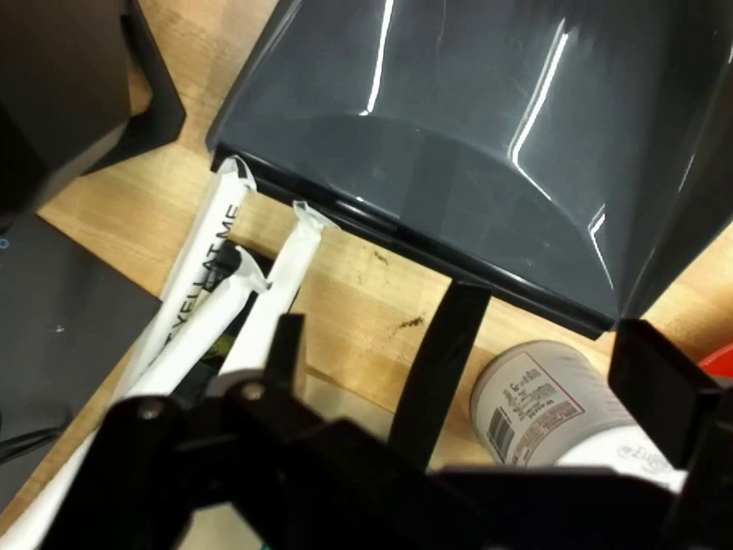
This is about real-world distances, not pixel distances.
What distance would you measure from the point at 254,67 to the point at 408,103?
0.070m

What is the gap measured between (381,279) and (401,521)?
21.7 cm

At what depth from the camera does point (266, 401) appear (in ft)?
0.362

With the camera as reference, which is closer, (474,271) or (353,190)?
(353,190)

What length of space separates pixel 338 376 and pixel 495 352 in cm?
8.7

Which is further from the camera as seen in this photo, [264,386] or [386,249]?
[386,249]

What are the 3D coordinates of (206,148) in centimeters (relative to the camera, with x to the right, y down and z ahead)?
(-7.3, -5.8, 25.5)

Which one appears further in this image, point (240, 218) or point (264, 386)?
point (240, 218)

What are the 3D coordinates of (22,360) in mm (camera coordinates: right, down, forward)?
(-159, 40, 257)

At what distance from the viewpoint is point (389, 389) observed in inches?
12.12

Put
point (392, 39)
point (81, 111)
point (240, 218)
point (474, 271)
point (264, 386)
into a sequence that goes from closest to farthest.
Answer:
point (264, 386)
point (81, 111)
point (392, 39)
point (240, 218)
point (474, 271)

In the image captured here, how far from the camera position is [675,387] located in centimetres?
13.0

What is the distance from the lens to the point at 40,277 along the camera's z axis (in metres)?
0.259

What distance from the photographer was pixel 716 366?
30.1 cm

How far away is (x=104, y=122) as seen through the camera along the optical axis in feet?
0.577

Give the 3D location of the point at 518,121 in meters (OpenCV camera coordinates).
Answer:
(0.071, -0.073, 0.265)

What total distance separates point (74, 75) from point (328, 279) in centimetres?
15.5

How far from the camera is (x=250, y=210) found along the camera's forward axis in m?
0.270

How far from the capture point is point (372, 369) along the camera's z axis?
0.993 ft

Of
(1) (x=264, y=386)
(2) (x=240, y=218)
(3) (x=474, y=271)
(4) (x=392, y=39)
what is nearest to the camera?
(1) (x=264, y=386)

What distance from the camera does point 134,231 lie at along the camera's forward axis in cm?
26.7

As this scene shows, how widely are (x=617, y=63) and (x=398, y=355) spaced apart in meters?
0.179

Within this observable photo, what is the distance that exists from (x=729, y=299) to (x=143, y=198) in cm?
31.8
